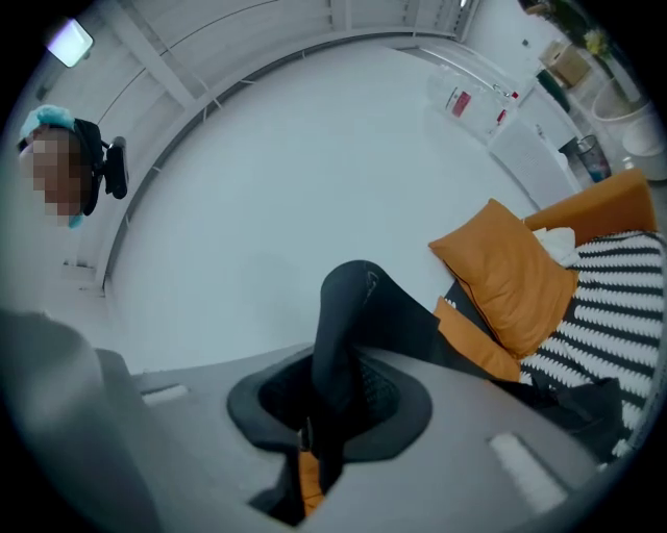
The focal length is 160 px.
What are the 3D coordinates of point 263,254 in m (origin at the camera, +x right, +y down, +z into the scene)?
(-0.303, -0.050, 0.630)

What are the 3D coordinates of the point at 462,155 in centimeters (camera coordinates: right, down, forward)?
(70.1, -61.0, 60.9)

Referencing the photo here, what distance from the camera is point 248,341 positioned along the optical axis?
0.592 m

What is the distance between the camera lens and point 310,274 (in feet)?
1.985

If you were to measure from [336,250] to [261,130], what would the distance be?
35.61 inches

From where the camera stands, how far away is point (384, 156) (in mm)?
643

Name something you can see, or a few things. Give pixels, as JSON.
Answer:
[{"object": "backpack", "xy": [568, 407]}]

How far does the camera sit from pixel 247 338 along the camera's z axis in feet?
1.948

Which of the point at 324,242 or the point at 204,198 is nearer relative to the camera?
the point at 324,242

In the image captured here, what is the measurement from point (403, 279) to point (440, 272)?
162 millimetres

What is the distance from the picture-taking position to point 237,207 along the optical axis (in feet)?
2.205

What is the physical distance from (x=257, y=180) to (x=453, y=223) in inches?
37.05

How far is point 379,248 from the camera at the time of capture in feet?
1.954

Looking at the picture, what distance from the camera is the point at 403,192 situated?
0.614 metres

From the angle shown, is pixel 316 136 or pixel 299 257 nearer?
pixel 299 257

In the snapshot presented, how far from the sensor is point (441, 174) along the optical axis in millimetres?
607

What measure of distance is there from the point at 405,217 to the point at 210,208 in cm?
98.0
